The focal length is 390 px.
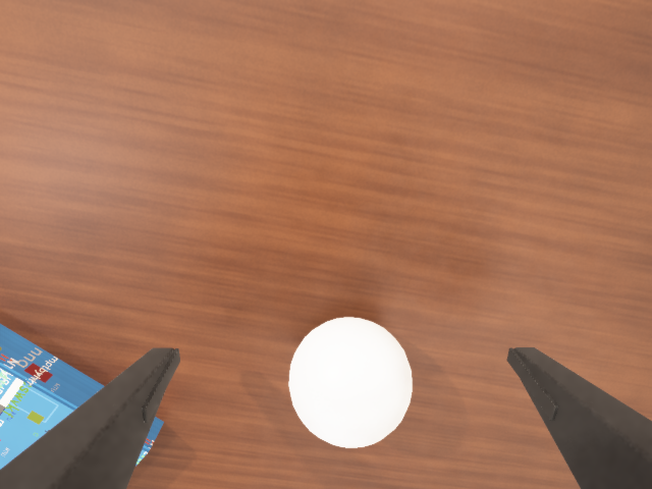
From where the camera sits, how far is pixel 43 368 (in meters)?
0.140

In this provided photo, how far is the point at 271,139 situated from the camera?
0.121 meters

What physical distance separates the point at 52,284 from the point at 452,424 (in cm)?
16.1

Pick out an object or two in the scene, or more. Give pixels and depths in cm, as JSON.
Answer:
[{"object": "ball", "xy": [350, 382], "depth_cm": 10.8}]

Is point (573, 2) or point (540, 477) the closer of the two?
point (573, 2)

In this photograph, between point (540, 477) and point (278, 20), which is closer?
point (278, 20)

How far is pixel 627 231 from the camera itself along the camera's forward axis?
0.132 meters

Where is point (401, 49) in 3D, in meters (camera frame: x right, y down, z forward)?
(0.022, -0.057, 0.113)

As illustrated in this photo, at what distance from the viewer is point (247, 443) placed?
0.162 m

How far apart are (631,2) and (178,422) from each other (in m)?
0.208

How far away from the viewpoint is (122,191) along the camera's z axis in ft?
0.415

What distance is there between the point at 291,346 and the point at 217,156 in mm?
74

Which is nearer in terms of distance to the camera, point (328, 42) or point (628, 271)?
point (328, 42)

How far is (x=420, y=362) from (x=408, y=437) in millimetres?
37

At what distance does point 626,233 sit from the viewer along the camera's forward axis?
0.133 metres

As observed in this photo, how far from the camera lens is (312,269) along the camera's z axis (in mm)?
136

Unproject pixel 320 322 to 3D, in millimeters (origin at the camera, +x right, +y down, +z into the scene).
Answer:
(-2, 29, 143)

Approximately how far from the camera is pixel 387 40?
113mm
